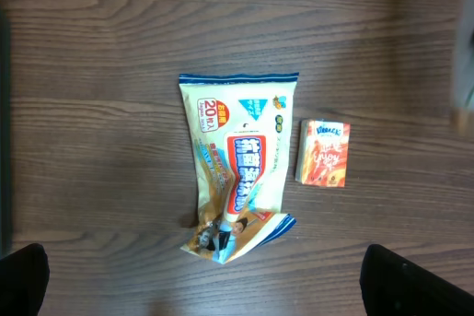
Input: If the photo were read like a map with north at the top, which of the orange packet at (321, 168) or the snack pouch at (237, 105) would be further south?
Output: the orange packet
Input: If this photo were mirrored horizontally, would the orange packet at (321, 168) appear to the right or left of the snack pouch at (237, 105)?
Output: left
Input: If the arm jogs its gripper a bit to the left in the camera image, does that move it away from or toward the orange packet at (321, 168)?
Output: away from
